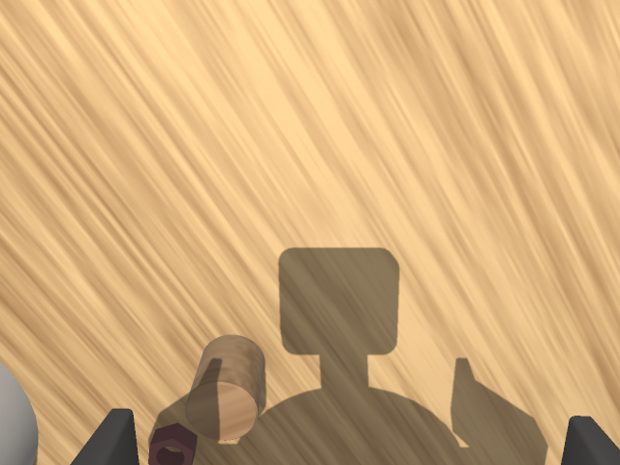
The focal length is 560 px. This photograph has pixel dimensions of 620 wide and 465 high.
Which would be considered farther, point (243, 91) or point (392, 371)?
point (392, 371)

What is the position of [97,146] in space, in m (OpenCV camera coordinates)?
(-0.079, -0.032, 0.207)

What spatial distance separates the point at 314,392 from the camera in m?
0.246

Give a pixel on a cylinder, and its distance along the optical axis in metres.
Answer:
(227, 388), 0.205 metres

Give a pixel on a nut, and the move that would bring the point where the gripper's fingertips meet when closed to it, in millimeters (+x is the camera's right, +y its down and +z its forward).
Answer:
[174, 439], offset (-67, 46, 137)

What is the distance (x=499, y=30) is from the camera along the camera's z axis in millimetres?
190

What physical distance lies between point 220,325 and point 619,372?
0.173 metres

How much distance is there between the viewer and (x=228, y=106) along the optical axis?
7.89 inches

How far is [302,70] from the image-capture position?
19.6 cm

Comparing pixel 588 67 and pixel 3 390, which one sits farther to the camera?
pixel 3 390

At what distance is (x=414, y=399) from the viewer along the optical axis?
24.7 centimetres

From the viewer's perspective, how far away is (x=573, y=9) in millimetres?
187

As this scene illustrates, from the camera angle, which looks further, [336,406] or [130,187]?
[336,406]

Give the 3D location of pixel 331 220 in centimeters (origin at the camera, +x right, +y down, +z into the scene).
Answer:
(0.8, -0.5, 21.6)

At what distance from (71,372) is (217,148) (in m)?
0.122

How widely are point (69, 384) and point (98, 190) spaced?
9.3 cm

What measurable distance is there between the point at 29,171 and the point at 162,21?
3.02 inches

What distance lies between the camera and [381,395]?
0.247 metres

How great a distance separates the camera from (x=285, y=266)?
224mm
